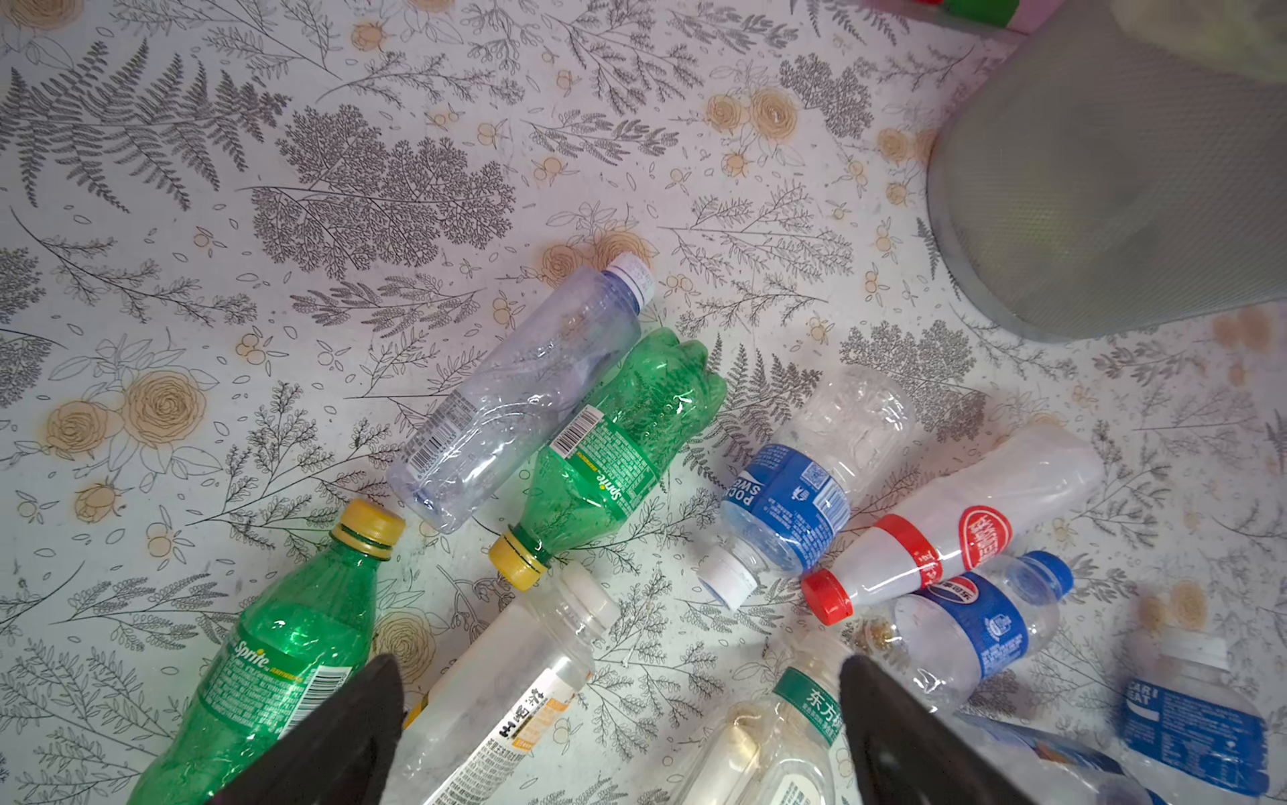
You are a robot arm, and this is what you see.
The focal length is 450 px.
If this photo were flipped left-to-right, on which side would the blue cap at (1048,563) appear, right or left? left
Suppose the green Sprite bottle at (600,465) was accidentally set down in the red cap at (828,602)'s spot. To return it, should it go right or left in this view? left
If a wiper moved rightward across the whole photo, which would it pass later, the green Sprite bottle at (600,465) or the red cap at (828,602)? the red cap
